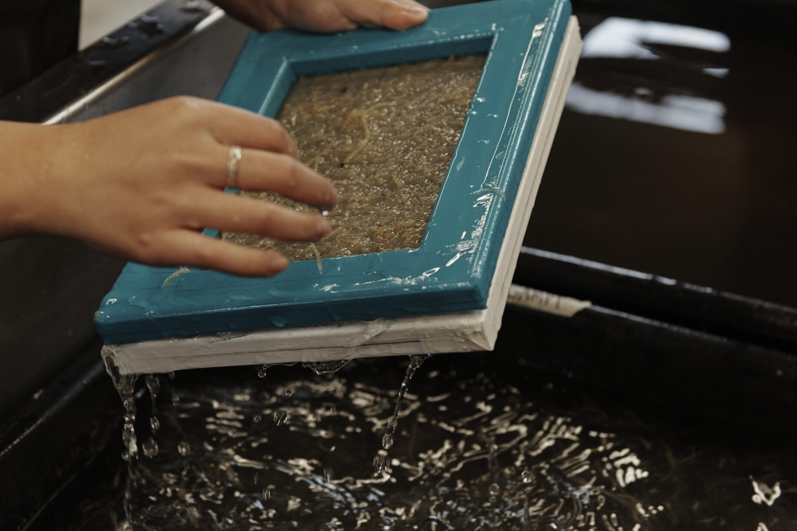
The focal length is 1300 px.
In this image, the depth of the papermaking mold located at (457, 207) is roughly 30 inches.
The actual length of the papermaking mold located at (457, 207) is close to 13 inches.
Relative to the camera, the white wooden frame base located at (378, 329) sits at a depth of 29 inches.
Edge to edge, the papermaking mold located at (457, 207) spans 9 inches.
The maximum extent of the white wooden frame base located at (378, 329) is roughly 12 inches.
